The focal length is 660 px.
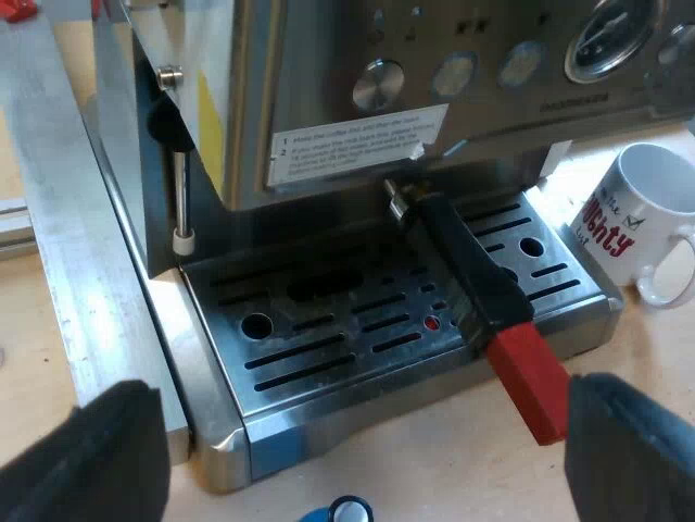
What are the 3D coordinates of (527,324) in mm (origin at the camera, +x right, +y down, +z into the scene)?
(71, 19, 272)

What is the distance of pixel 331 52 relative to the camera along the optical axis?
19.9 centimetres

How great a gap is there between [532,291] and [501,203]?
0.282 feet

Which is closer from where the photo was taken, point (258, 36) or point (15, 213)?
point (258, 36)

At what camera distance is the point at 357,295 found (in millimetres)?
439

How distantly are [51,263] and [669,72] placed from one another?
359 millimetres

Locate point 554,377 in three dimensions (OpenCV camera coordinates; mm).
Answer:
(78, 39, 260)

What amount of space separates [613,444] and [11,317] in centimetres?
43.2

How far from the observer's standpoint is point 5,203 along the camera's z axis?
45.7cm

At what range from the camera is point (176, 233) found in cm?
39.1

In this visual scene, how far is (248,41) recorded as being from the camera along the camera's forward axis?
18.6 cm

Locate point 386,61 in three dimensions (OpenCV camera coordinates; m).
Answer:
(0.010, -0.069, 0.212)

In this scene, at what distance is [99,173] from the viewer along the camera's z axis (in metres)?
0.467

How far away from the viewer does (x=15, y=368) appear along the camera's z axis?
420mm

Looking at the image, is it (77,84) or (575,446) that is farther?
(77,84)

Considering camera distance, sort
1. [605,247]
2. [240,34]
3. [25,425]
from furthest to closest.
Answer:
[605,247] > [25,425] > [240,34]

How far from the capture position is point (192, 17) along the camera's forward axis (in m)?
0.218

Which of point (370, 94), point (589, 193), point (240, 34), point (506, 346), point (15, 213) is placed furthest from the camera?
point (589, 193)

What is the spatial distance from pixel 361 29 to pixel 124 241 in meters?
0.288

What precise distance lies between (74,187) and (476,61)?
0.324 m

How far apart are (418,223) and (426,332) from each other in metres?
0.149

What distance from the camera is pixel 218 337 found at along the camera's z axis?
1.305 ft
